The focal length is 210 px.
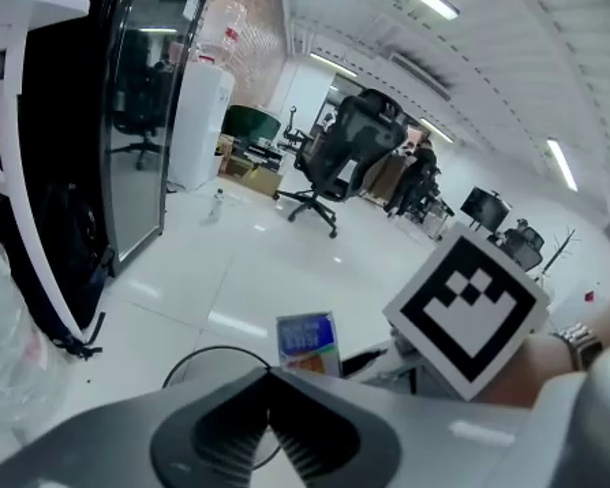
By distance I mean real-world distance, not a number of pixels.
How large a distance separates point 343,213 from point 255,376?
2533 millimetres

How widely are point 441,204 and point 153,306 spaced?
5.857 metres

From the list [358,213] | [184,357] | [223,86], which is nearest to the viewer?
[184,357]

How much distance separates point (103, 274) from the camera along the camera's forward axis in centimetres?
43.5

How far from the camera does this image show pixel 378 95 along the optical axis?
118.1 cm

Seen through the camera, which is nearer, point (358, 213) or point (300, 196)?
point (300, 196)

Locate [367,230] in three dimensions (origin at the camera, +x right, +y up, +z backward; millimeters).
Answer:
(741, 166, -2474)

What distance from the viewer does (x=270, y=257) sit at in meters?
1.140

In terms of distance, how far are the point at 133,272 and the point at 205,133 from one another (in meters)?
0.992

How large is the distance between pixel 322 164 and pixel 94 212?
4.496ft

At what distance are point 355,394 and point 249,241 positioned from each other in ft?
3.798

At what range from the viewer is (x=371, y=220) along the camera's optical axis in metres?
3.007

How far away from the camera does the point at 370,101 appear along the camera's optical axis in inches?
46.78

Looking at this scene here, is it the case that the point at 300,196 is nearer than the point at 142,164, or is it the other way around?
the point at 142,164

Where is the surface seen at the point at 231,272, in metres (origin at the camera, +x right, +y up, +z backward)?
(-0.336, -0.130, -0.899)

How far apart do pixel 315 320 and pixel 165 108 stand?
0.819 meters

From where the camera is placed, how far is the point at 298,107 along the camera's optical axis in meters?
4.896

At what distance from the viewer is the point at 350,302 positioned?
1151 mm

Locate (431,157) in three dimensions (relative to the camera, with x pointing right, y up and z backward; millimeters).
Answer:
(2177, 1470, -3293)

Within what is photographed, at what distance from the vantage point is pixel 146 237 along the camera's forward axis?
0.730 m

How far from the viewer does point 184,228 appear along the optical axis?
99.1cm

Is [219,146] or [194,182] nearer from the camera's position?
[194,182]

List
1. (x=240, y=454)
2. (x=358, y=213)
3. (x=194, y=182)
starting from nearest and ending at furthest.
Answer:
1. (x=240, y=454)
2. (x=194, y=182)
3. (x=358, y=213)
